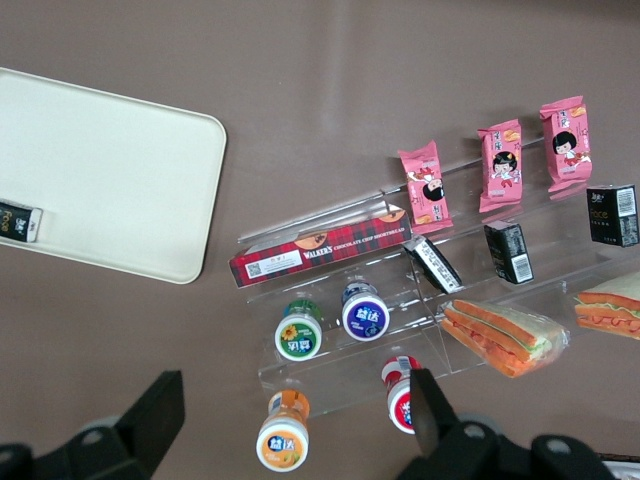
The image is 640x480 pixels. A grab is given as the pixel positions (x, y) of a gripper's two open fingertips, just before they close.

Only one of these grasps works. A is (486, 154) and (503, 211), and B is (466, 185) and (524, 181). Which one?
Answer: B

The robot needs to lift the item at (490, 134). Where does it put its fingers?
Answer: [[464, 167], [523, 165]]

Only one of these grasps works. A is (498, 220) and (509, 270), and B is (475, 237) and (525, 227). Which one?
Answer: B

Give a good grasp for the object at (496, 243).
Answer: [[473, 243], [536, 256]]

